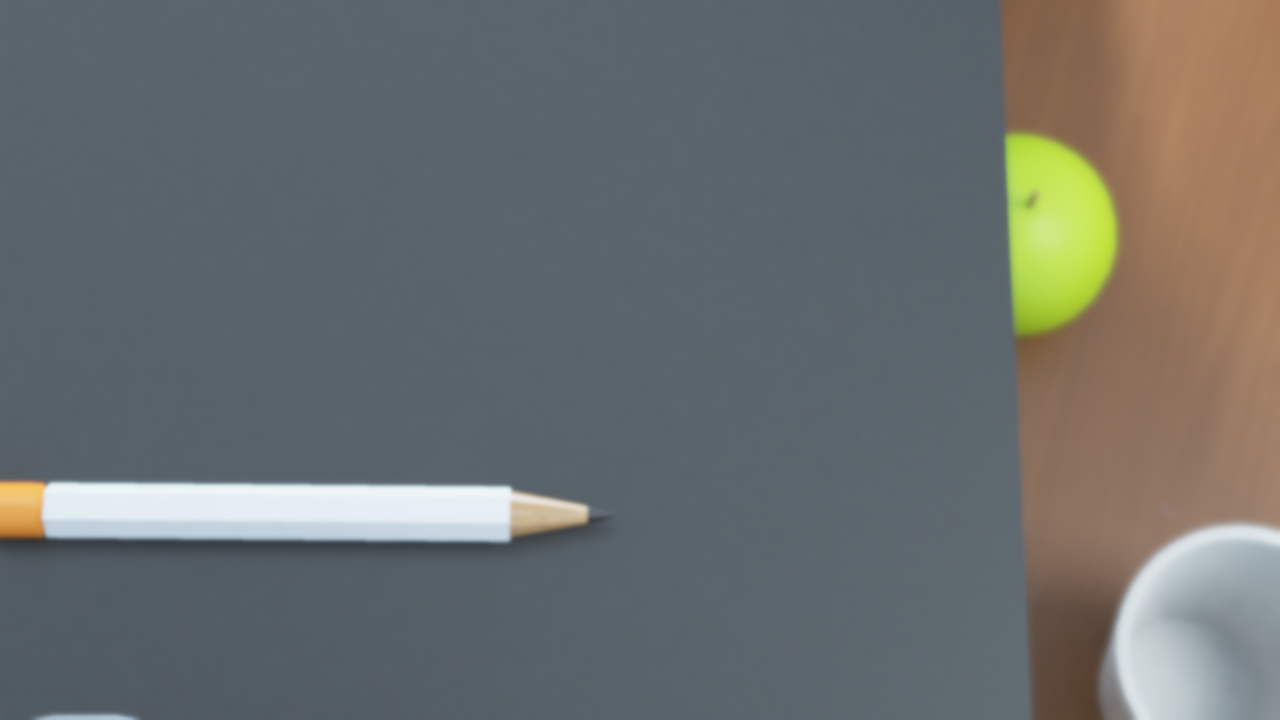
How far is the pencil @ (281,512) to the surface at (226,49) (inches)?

3.0 in.

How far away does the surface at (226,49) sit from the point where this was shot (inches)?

15.2 in.

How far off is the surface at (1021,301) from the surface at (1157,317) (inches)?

2.7 in.

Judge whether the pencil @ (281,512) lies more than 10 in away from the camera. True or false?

True.

